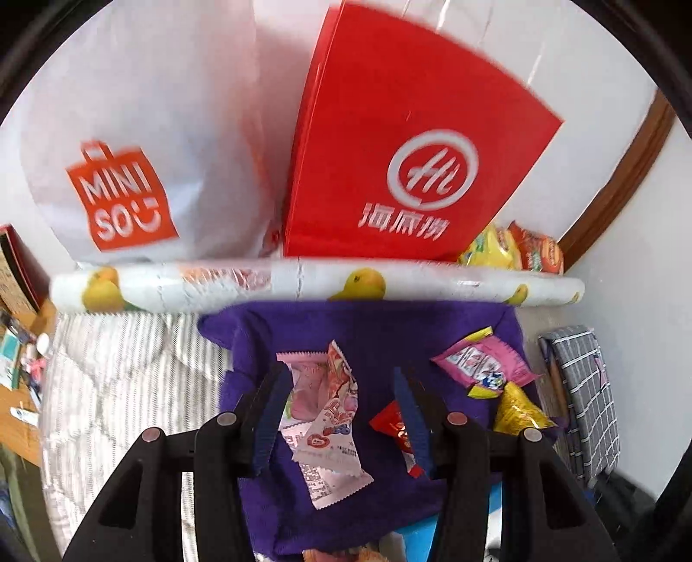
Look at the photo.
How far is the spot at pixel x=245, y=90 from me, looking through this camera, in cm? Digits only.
14
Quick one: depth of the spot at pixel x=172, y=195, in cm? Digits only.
15
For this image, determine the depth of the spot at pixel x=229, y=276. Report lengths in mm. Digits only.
203
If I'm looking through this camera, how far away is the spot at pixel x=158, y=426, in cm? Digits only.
17
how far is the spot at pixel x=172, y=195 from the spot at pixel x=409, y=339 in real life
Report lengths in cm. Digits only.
26
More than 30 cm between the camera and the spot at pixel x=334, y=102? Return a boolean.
false
